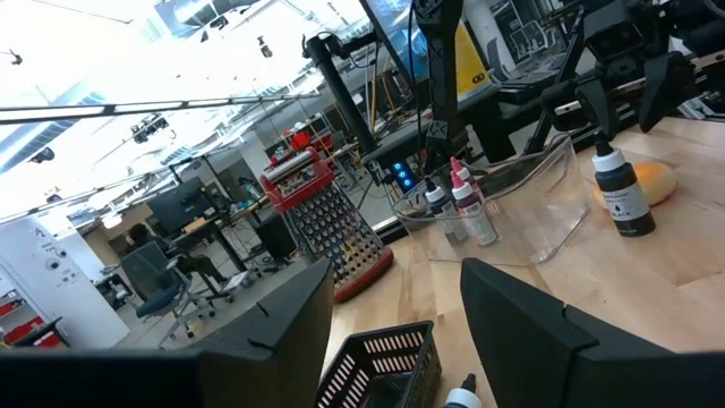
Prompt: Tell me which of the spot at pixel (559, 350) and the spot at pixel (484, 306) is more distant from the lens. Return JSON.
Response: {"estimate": "spot at pixel (484, 306)"}

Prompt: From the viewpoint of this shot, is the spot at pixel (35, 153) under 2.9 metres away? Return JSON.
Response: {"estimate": false}

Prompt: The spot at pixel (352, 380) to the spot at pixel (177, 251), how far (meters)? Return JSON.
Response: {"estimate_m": 3.99}

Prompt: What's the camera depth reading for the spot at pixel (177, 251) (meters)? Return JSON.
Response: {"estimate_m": 3.85}

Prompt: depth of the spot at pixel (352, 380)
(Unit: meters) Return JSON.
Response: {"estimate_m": 0.39}

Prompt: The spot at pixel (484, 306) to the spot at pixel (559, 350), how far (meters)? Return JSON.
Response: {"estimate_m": 0.03}

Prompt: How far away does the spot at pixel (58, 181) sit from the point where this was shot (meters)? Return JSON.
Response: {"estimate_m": 4.44}

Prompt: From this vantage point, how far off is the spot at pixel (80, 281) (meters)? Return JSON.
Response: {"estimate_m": 4.17}

